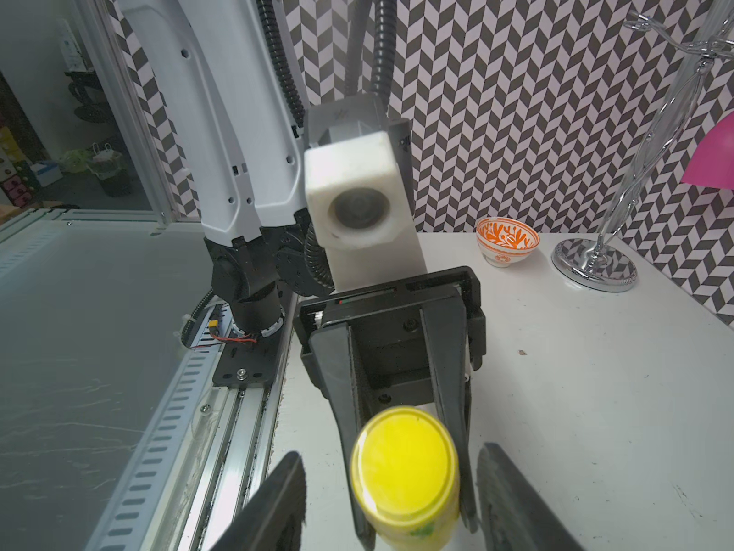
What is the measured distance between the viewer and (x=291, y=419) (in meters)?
0.340

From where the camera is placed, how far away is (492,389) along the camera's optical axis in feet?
1.267

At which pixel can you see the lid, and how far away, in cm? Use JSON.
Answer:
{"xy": [404, 462], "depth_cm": 9.0}

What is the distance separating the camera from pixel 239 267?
335 millimetres

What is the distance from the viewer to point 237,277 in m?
0.341

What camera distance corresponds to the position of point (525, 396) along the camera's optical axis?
15.00 inches

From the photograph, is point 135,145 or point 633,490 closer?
point 633,490

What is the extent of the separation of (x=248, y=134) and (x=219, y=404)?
10.76 inches

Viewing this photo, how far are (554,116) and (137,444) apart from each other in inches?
31.35

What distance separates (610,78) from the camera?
56.2 centimetres

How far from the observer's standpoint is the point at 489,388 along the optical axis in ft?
1.266

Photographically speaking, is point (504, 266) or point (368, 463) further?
point (504, 266)

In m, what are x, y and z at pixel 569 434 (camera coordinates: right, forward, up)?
(0.235, 0.344, -0.173)

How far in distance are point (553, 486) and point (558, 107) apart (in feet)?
1.963

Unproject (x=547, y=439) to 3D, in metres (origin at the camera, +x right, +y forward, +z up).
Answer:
(0.205, 0.338, -0.175)

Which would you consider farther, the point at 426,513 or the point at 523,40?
the point at 523,40

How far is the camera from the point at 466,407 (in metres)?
0.129

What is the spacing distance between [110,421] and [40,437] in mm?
60
